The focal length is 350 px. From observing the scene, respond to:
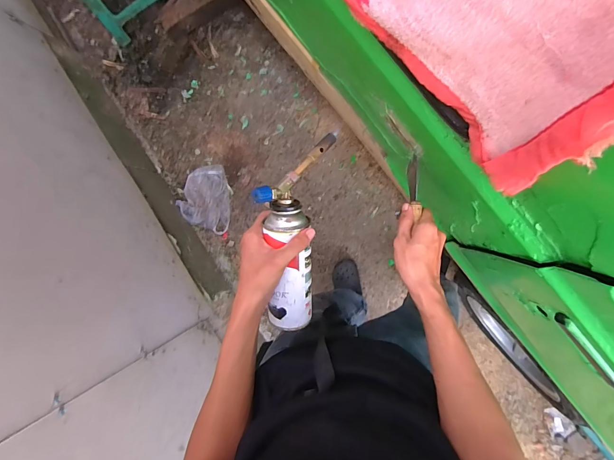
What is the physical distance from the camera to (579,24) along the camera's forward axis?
198mm

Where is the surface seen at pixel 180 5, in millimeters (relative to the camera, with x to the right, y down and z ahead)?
(-497, -883, 1356)

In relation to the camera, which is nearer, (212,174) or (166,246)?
(166,246)

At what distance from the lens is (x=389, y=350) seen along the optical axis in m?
0.517

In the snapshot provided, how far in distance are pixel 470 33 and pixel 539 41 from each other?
0.051 meters

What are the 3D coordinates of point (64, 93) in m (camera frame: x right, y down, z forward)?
(-0.813, -0.457, 1.157)

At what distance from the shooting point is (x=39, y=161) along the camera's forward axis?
88.6 cm

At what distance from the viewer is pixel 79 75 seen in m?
1.326

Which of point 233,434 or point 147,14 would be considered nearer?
point 233,434

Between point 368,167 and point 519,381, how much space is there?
3.235 ft

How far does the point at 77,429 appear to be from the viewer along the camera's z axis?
22.41 inches

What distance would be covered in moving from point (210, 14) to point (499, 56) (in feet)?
4.676

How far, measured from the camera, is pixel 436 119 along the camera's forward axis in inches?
16.11

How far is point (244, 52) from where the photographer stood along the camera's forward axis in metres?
1.377

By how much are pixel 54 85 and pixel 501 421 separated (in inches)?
57.81

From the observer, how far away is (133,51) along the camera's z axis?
56.78 inches

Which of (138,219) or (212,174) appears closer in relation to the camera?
(138,219)

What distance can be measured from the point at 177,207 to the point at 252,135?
415 millimetres

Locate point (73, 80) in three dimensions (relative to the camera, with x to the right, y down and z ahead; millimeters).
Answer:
(-860, -550, 1268)

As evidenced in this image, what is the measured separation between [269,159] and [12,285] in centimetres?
93.7

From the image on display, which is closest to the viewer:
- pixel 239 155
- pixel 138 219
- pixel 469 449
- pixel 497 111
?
pixel 497 111

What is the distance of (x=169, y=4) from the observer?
138.9cm

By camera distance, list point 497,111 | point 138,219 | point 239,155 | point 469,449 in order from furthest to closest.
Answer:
point 239,155, point 138,219, point 469,449, point 497,111
